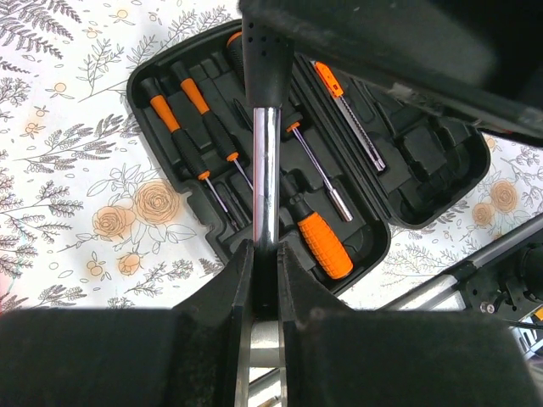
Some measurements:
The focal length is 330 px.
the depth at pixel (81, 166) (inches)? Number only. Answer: 10.9
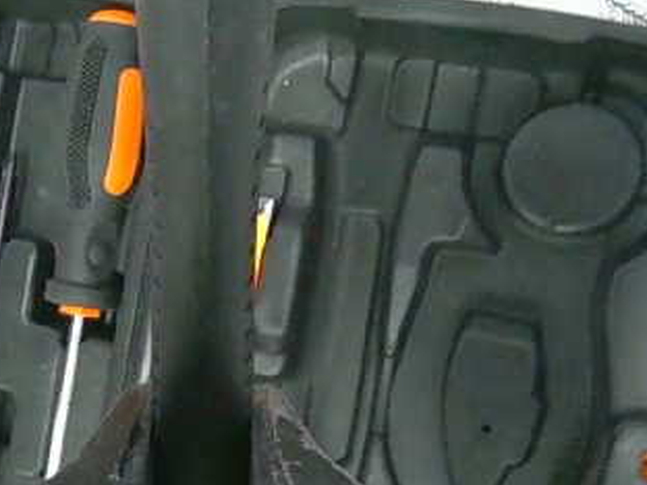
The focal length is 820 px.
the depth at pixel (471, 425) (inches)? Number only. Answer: 9.2
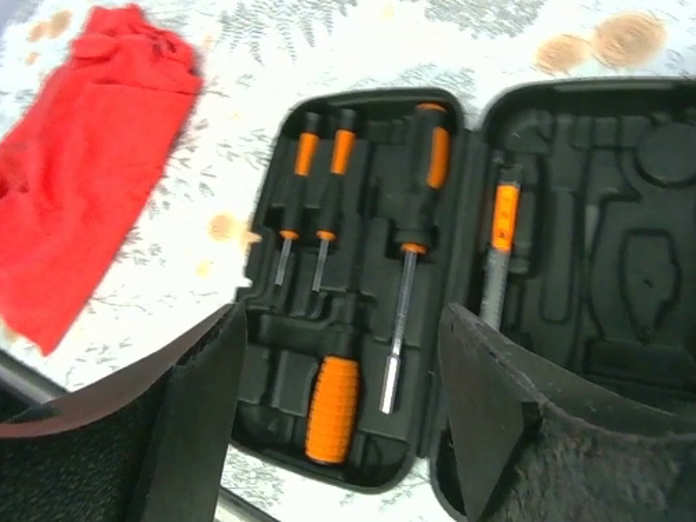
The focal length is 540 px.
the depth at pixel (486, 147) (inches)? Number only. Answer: 12.9
